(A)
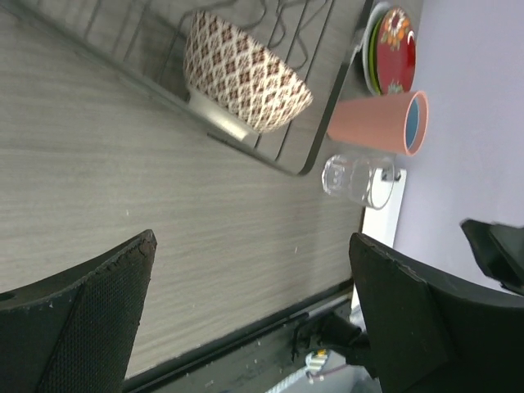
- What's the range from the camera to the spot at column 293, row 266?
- Looking through the camera, the spot at column 293, row 266 is about 20.2 inches away.
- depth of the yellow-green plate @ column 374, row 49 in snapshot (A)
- The yellow-green plate @ column 374, row 49 in snapshot (A) appears at a camera distance of 20.0 inches.
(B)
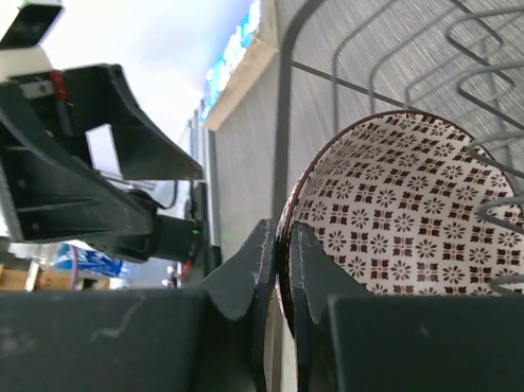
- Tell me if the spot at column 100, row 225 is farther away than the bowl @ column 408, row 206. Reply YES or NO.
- YES
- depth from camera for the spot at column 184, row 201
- The distance from the camera to the spot at column 184, row 201 is 28.4 inches.
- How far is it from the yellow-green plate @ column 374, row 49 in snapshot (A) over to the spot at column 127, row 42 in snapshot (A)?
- As the crow flies, the yellow-green plate @ column 374, row 49 in snapshot (A) to the spot at column 127, row 42 in snapshot (A) is 15.5 inches.
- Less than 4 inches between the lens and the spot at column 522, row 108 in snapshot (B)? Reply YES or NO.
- NO
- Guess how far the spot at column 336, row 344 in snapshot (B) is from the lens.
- The spot at column 336, row 344 in snapshot (B) lies at roughly 1.6 inches from the camera.
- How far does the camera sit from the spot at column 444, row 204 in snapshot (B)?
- The spot at column 444, row 204 in snapshot (B) appears at a camera distance of 7.3 inches.
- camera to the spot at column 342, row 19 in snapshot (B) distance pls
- The distance from the camera to the spot at column 342, row 19 in snapshot (B) is 16.9 inches.
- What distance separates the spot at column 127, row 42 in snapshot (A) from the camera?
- The estimated depth of the spot at column 127, row 42 in snapshot (A) from the camera is 10.4 inches.
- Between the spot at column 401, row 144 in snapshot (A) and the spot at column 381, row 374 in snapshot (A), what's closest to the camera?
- Comparing how far the spot at column 401, row 144 in snapshot (A) and the spot at column 381, row 374 in snapshot (A) are from the camera, the nearer is the spot at column 381, row 374 in snapshot (A).
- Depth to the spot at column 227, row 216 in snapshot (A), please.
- The distance between the lens and the spot at column 227, row 216 in snapshot (A) is 15.2 inches.
